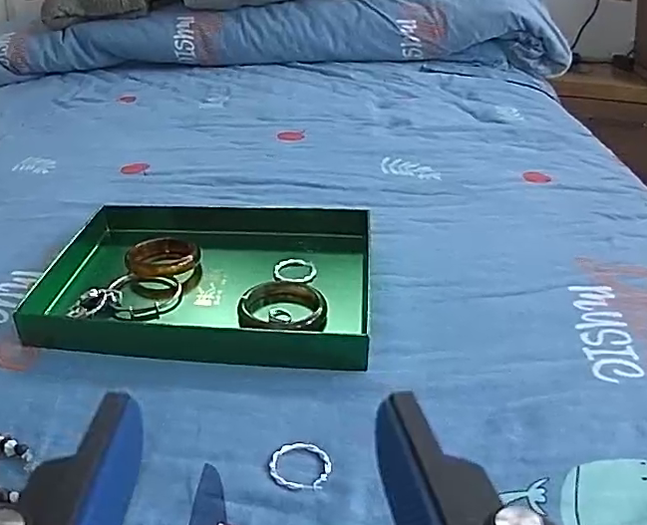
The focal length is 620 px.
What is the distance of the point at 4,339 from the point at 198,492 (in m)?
0.25

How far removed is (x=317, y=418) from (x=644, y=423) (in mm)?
242

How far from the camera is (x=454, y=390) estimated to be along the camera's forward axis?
44.3cm

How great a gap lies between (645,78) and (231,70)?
1.23 meters

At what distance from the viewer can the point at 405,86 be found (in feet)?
4.06

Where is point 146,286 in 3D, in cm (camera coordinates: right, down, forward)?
(-16.8, 2.3, 56.4)

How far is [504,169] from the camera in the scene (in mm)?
835

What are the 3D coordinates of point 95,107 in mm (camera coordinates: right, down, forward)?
(-456, -314, 1145)

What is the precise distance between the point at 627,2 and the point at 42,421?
2.07 metres

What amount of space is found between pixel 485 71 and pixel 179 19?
0.75m

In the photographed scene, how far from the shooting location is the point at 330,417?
16.60 inches

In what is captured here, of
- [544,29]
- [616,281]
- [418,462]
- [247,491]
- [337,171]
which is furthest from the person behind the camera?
[544,29]

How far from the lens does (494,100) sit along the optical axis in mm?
1178

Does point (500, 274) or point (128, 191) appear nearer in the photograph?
point (500, 274)

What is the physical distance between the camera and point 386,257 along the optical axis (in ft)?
2.02

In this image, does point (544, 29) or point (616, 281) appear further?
point (544, 29)

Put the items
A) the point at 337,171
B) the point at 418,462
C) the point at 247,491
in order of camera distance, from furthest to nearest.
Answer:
the point at 337,171 > the point at 247,491 > the point at 418,462

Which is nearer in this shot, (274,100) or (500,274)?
(500,274)

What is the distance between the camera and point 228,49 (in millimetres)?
1382

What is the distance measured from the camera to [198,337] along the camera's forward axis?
1.512 feet

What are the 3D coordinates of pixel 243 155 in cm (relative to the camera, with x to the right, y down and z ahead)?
(-11.5, -15.6, 88.0)

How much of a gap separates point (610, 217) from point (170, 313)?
532mm

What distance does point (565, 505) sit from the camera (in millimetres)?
343
